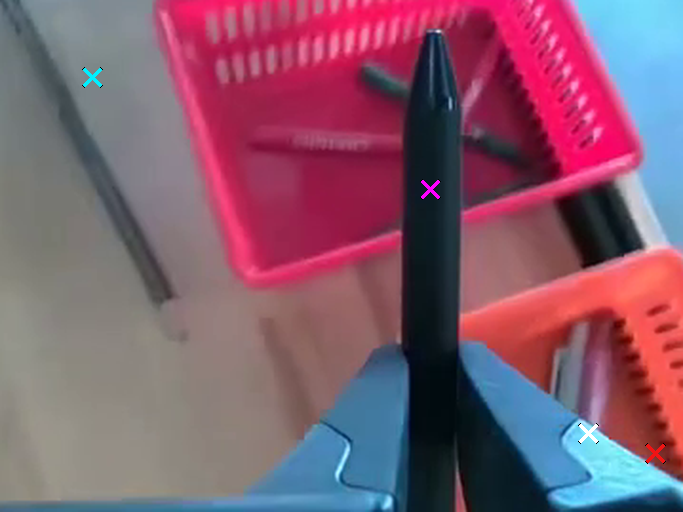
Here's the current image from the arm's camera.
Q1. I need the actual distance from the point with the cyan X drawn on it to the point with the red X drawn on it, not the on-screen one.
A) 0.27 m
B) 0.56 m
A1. A

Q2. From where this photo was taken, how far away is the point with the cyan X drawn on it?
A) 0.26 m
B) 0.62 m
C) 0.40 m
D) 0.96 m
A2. A

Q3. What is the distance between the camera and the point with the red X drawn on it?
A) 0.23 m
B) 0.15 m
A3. A

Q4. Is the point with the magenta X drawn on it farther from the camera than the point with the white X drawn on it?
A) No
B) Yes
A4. B

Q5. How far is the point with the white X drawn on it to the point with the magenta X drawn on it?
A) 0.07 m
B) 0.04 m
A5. B

